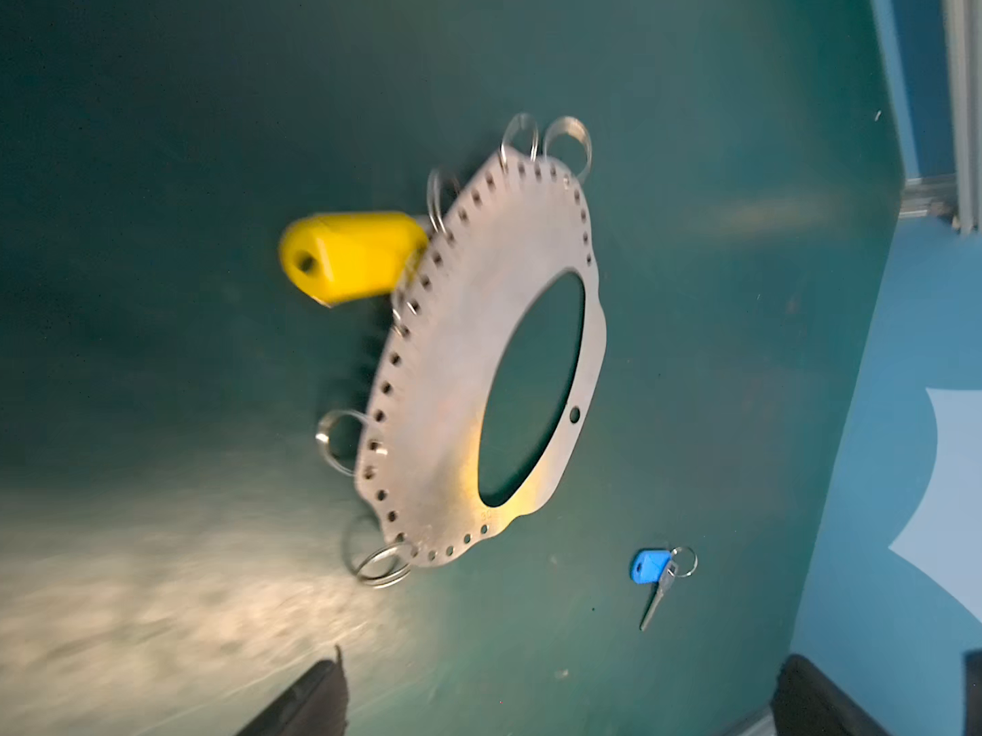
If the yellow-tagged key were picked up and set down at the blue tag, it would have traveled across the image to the right.
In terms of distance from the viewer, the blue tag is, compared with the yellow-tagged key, farther.
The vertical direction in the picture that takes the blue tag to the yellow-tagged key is up.
